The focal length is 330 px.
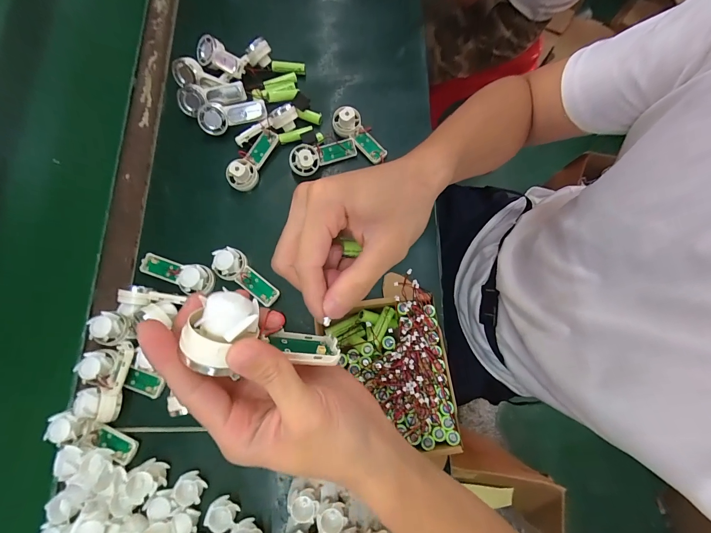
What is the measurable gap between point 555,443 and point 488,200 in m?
0.98

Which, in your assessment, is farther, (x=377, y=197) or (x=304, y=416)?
(x=377, y=197)

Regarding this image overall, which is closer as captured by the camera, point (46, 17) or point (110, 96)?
point (46, 17)

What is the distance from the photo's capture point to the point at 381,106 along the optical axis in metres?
0.51

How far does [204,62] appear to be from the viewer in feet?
1.57

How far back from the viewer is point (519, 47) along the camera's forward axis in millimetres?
724

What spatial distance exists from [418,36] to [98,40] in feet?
4.76

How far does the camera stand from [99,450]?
1.162ft

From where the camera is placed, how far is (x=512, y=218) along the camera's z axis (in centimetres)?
51.5

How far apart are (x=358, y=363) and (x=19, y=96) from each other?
1.82 meters

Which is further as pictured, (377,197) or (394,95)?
(394,95)

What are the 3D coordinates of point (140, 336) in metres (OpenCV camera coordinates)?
(-0.110, 0.036, 0.168)

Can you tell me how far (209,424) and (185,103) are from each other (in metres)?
0.45

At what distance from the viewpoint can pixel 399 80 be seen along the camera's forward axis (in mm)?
507

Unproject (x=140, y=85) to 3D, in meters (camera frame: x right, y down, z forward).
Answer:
(-0.322, -0.272, 0.494)

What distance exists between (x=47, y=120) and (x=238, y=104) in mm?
1593

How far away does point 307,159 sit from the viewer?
43.2 cm

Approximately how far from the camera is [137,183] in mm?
454

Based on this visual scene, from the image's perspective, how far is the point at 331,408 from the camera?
18.1 centimetres

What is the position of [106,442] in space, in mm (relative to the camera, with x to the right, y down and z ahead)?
(-275, 195, 364)

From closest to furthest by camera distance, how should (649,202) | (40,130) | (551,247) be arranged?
1. (649,202)
2. (551,247)
3. (40,130)

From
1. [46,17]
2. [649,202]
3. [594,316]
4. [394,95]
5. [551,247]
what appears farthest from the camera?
[46,17]

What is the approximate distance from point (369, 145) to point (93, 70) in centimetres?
157.6
